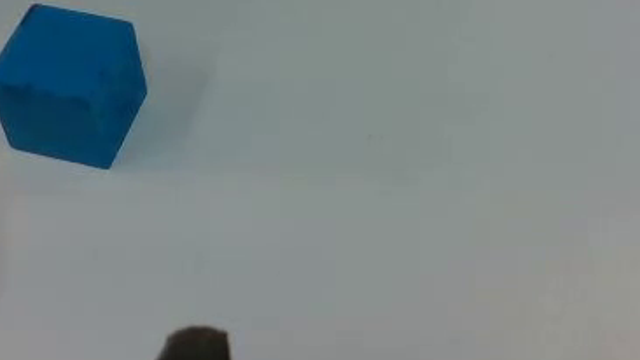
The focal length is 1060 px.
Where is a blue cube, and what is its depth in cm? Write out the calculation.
Pixel: (67, 84)
Edges: (50, 155), (83, 12)
Apparent size = √((83 - 50)² + (155 - 12)²) = 147 px
True size ≈ 6.6 cm
Distance = focal length × true size / apparent size = 1060 × 6.6 / 147 = 47.6 cm
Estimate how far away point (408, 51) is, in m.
0.519
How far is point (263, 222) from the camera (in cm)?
45.8
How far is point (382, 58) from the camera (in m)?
0.517
